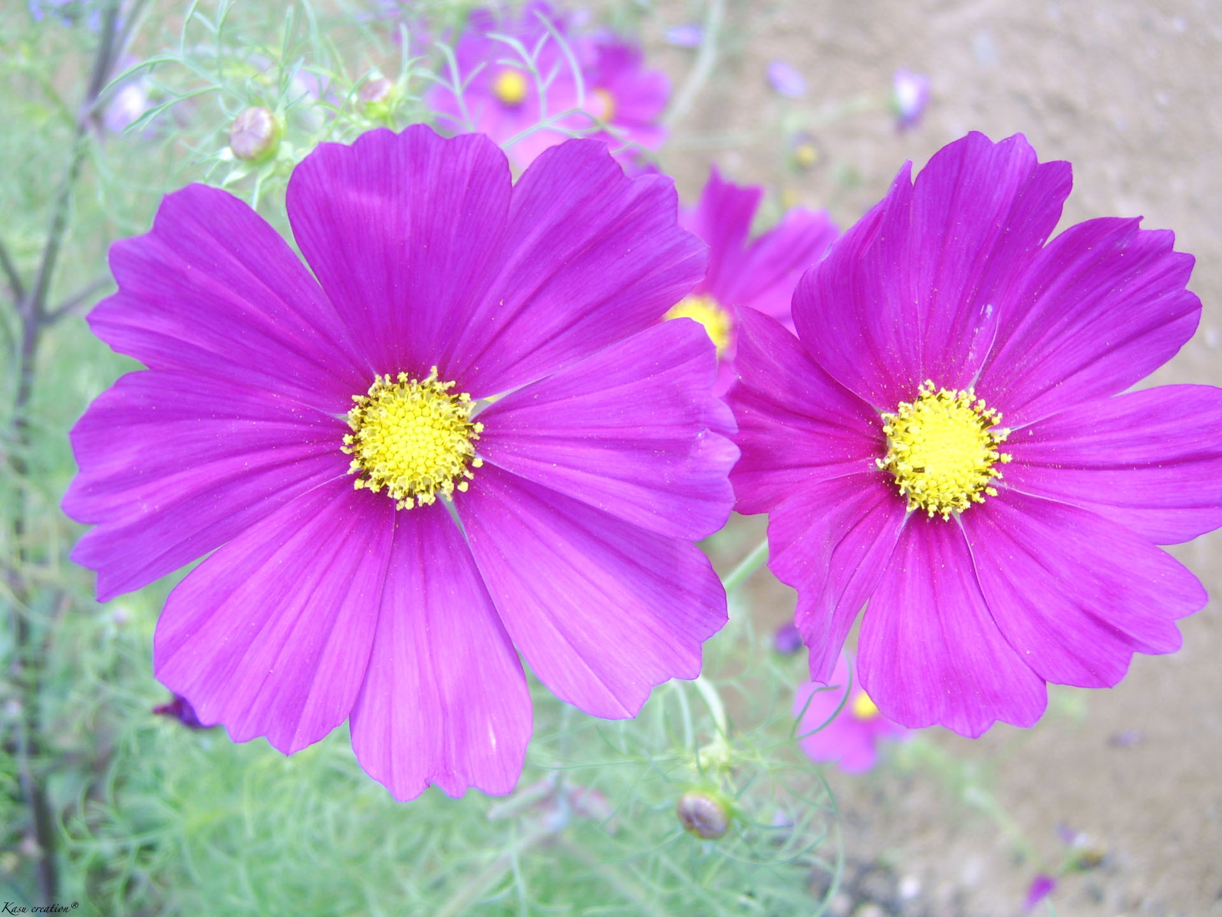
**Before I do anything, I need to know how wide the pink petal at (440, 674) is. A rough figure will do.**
0.02 metres

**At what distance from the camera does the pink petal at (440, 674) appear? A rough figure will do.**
0.14 metres

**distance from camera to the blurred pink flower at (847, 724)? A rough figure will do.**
0.28 metres

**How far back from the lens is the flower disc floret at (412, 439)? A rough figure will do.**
0.15 metres

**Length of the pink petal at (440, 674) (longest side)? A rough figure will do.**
0.03 metres

